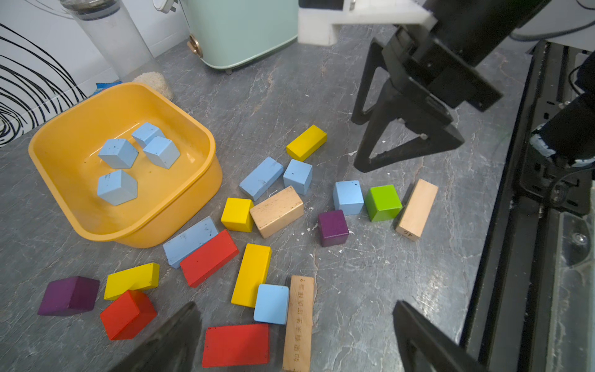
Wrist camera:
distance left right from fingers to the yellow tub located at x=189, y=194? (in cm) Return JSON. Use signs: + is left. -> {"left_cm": 12.2}
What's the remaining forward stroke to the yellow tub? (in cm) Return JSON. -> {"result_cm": 14.8}
